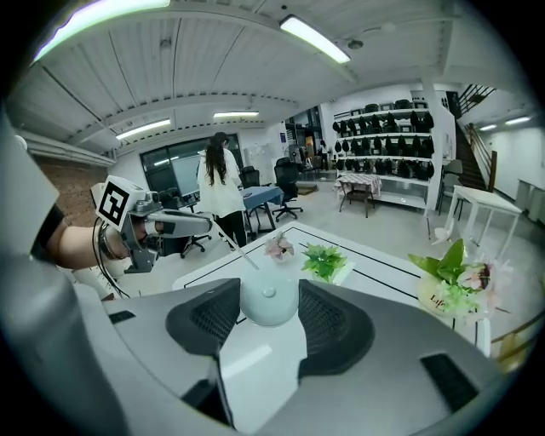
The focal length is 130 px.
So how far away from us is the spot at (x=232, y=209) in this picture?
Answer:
Around 1.24 metres.
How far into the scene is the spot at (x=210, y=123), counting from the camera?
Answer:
Around 3.58 metres.
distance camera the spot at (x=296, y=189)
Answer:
That's 2.44 metres.
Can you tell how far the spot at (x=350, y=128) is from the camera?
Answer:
Estimated at 2.14 metres.
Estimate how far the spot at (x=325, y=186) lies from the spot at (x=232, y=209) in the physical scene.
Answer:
approx 3.59 metres
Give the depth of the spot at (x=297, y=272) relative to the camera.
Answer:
The camera is 0.36 metres from the spot at (x=297, y=272).
